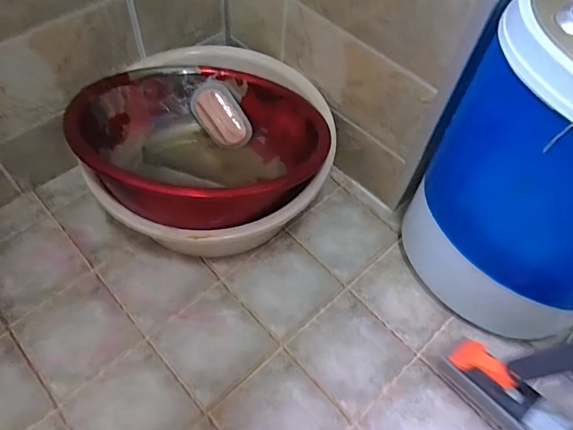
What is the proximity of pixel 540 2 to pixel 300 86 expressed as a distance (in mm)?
412

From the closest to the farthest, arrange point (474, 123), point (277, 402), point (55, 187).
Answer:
point (474, 123) < point (277, 402) < point (55, 187)

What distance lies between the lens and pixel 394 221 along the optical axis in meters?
0.817

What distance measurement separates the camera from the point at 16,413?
0.595 metres

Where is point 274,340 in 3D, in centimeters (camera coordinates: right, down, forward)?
(-1.9, 19.7, 69.2)

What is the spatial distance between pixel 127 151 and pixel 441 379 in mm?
617

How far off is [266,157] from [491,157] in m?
0.386

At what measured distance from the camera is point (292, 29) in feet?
2.469

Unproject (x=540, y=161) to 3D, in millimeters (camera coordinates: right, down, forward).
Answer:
(307, -65, 552)

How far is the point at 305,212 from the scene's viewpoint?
82.3 cm

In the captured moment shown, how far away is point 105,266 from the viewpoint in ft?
2.403

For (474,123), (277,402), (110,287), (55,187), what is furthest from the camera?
(55,187)

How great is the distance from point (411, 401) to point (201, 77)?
640 millimetres

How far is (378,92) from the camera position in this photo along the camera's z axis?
27.47 inches

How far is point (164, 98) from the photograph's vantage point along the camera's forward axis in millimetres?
798

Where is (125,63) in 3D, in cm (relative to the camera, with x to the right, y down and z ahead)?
(-27.9, -26.2, 76.3)

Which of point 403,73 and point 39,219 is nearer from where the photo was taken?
point 403,73

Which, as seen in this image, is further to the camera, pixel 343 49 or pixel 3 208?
pixel 3 208

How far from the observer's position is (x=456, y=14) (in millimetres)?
538

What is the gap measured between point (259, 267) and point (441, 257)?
30.8 centimetres

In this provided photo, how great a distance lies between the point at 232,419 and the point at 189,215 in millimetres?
301

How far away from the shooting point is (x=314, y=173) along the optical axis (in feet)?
2.225

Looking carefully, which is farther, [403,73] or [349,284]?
[349,284]
